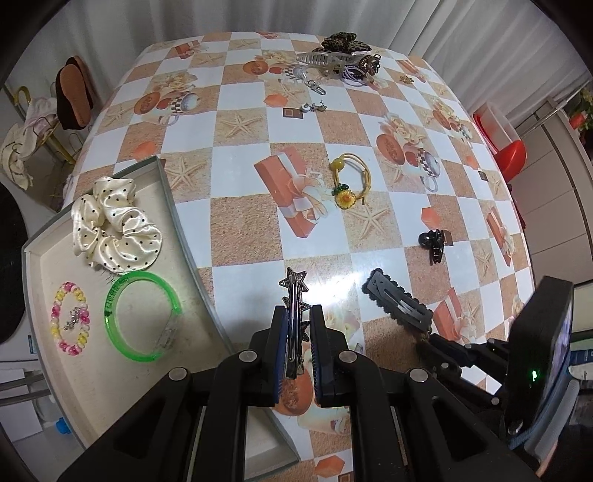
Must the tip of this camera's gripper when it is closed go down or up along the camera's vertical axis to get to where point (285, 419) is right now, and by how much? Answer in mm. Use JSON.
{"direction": "down", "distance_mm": 113}

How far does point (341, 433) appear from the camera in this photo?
0.549ft

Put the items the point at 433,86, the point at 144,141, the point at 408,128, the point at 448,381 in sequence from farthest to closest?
the point at 433,86 > the point at 408,128 > the point at 144,141 > the point at 448,381

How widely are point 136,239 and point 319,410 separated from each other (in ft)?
0.716

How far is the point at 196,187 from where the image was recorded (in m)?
0.205

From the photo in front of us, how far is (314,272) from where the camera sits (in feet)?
0.672

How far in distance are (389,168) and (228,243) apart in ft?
0.686

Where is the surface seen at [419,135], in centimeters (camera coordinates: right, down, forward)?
(19.0, -18.5, 29.0)

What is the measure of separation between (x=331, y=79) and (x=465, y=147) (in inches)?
10.96

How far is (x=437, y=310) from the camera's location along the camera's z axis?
0.218 meters

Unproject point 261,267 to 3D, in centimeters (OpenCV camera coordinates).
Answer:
(-3.3, 1.3, 19.7)

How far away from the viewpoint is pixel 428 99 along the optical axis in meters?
0.341

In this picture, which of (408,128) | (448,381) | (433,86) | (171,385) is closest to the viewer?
(171,385)

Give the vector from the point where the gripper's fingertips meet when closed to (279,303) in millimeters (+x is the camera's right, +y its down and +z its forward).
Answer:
(-16, 8, 61)

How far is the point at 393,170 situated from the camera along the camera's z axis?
25.6cm

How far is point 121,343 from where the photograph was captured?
143 millimetres

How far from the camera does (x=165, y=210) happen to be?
188mm

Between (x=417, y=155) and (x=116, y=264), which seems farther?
(x=417, y=155)

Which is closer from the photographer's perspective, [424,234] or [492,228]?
[424,234]

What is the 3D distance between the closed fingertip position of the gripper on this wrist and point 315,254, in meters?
0.087

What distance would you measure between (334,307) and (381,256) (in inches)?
2.81

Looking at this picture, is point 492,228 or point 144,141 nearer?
point 144,141

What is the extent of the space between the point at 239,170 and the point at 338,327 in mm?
180

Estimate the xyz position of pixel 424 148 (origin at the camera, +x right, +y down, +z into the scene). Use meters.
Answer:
(0.189, -0.158, 0.283)

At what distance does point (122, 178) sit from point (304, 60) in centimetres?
33.4

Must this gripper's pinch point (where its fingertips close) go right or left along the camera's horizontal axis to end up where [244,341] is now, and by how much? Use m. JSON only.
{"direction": "left", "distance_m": 0.046}

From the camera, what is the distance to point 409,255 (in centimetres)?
22.8
